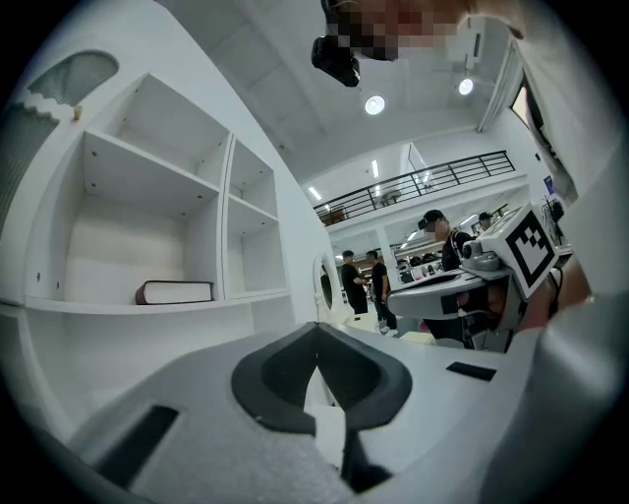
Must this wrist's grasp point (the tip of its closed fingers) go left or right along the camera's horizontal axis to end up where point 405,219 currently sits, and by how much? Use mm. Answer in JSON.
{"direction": "right", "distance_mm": 2190}

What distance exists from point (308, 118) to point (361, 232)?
358.3 cm

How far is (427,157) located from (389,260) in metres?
3.334

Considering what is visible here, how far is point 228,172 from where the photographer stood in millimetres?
422

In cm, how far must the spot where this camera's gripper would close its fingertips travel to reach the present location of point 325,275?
171.1

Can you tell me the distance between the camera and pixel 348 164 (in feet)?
14.010

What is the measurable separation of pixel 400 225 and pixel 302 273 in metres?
3.453

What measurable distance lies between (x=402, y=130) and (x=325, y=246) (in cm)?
442.4

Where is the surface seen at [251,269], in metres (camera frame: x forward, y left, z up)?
(0.660, 0.297, -0.085)

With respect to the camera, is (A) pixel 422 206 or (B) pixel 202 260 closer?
(B) pixel 202 260

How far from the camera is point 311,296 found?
4.082ft

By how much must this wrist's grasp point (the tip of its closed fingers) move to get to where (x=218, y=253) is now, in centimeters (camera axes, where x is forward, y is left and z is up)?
(23.3, 25.4, 4.7)

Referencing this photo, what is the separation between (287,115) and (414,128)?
368.5 cm

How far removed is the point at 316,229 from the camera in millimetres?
1875

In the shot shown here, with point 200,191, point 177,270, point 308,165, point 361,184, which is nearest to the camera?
point 200,191

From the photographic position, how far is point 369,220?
3.544 metres

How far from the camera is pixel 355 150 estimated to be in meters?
3.804

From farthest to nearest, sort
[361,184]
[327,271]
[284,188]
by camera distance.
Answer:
[361,184], [327,271], [284,188]

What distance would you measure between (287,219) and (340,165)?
3.801 m

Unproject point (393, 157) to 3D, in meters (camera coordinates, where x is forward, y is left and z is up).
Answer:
(4.124, -2.618, 3.095)

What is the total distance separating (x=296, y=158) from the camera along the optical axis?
4435mm

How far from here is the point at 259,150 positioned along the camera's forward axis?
3.511 ft

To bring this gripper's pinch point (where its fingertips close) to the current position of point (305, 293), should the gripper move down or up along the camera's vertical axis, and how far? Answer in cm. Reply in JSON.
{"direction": "down", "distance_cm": 28.8}

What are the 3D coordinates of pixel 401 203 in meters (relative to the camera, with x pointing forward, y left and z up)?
(3.256, -2.129, 1.176)

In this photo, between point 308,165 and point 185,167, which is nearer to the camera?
point 185,167

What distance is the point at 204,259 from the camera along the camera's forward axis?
356mm

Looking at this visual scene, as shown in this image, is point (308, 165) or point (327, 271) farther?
point (308, 165)
